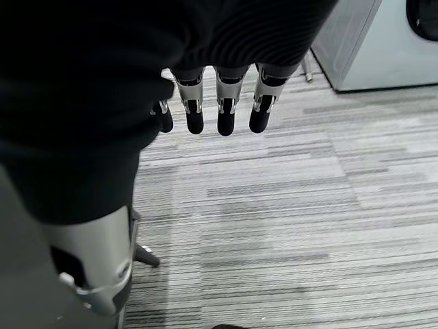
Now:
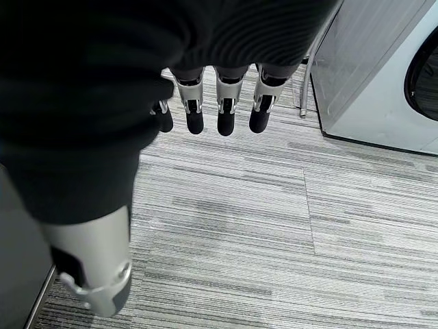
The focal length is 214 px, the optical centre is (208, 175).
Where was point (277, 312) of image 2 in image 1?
[339, 272]
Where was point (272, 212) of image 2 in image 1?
[307, 179]
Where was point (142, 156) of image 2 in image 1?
[167, 160]
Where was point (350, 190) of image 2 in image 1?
[380, 139]
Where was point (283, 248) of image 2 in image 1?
[328, 211]
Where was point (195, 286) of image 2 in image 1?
[252, 266]
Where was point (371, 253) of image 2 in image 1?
[419, 193]
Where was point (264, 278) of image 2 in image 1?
[317, 243]
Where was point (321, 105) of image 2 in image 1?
[325, 65]
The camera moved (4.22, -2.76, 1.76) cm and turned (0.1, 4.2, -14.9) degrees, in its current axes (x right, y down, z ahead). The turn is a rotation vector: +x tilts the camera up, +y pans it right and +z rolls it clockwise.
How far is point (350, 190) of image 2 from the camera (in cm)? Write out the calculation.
Same point in image 1: (380, 139)
Lens distortion: small
Without the rotation = (380, 139) rotated by (-0.1, -4.2, 14.9) degrees = (359, 182)
Shift in x = 359 - 350 = 9 px, too small to triangulate
Estimated depth: about 75.0 cm
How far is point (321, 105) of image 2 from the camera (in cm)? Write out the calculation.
Same point in image 1: (325, 65)
Lens distortion: small
Without the rotation = (325, 65) rotated by (-0.1, -4.2, 14.9) degrees = (328, 100)
Shift in x = 328 - 321 = 7 px, too small to triangulate
Estimated depth: about 93.3 cm
